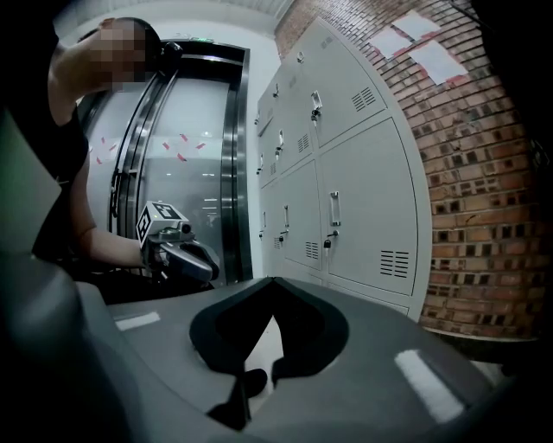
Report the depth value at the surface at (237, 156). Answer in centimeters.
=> 90.7 centimeters.
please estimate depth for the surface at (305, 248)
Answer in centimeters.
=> 51.7 centimeters.
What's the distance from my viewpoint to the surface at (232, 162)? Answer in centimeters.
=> 104.1 centimeters.
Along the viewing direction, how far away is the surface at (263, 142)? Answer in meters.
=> 0.852 meters.
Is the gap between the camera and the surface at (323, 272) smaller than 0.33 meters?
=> No.
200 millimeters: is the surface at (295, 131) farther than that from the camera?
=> Yes.
